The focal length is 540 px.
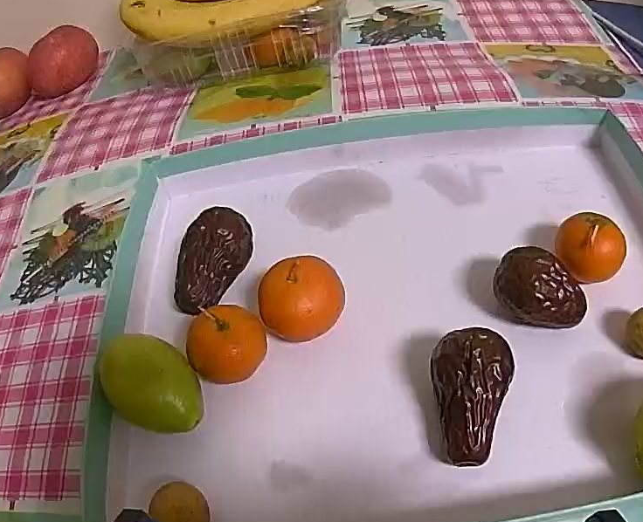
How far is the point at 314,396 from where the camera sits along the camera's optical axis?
228 mm

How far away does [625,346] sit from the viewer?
0.220 m

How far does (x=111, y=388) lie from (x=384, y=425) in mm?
118

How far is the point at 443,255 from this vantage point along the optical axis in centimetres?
26.9

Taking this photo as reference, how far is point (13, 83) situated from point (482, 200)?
0.489m

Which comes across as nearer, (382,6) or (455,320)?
(455,320)

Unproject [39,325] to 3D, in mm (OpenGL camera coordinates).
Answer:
(-171, -31, -291)

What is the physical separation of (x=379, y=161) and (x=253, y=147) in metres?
0.076

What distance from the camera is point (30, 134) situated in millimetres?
449

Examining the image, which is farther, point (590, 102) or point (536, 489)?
point (590, 102)

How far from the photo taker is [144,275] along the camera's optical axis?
0.943 ft

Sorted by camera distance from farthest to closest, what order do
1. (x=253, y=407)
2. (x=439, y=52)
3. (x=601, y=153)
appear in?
(x=439, y=52), (x=601, y=153), (x=253, y=407)

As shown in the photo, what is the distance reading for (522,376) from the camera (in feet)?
0.718

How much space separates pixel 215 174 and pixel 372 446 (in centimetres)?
19.6

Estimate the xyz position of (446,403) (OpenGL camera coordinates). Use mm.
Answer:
(48, -55, -198)

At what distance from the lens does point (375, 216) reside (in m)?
0.294

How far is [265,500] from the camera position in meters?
0.201

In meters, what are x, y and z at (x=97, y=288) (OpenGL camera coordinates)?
(-0.133, -0.012, -0.300)

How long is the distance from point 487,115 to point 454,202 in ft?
0.207

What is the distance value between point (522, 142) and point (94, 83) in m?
0.421

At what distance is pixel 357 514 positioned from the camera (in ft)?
0.630

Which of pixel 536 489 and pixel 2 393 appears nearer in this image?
pixel 536 489

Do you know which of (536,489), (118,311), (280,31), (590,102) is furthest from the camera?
(280,31)
